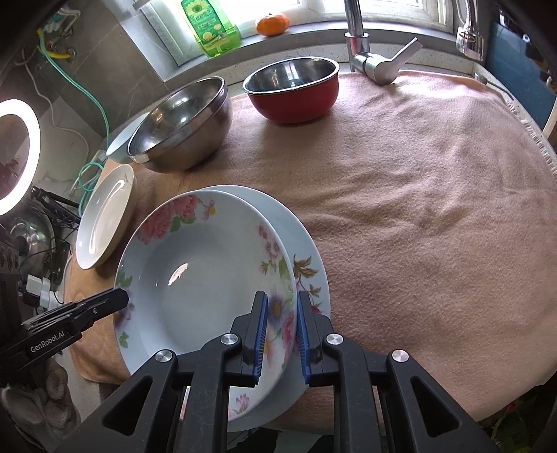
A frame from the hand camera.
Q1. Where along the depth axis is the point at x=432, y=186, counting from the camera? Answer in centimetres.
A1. Estimated at 15.3cm.

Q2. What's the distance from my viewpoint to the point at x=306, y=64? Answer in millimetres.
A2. Looks like 203mm.

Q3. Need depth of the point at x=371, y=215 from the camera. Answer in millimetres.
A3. Somewhere near 159mm.

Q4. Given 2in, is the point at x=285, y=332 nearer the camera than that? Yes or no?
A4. no

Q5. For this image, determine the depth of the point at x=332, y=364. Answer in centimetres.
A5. The depth is 6.9cm.

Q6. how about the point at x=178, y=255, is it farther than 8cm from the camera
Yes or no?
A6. yes

